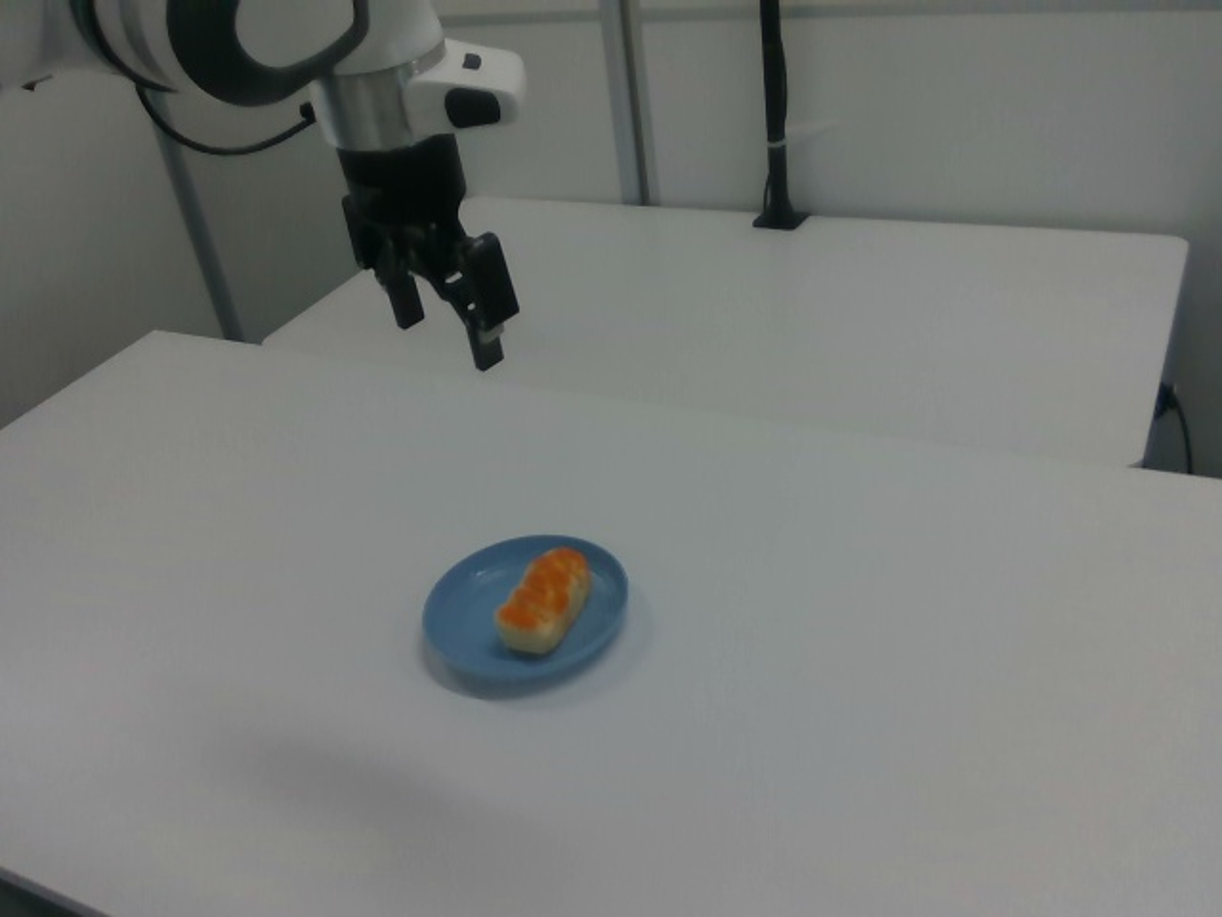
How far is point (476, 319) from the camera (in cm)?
77.3
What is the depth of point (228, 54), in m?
0.59
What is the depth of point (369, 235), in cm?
82.6
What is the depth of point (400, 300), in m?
0.85
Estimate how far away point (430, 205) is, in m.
0.73
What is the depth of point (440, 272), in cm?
76.8
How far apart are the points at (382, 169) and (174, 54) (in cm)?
15.3
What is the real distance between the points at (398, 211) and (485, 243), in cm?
5.8
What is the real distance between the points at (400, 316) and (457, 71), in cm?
21.6
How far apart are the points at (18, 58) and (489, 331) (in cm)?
31.5
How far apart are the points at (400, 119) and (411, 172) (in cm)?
3.8
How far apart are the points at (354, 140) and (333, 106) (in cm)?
2.3
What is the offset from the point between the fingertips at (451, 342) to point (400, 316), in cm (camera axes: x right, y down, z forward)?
-4.0, -2.1, 1.3
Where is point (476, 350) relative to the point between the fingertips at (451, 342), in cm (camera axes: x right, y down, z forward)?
2.3, 1.0, -4.5
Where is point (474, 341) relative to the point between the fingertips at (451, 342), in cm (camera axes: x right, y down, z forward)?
2.3, 0.4, -5.0
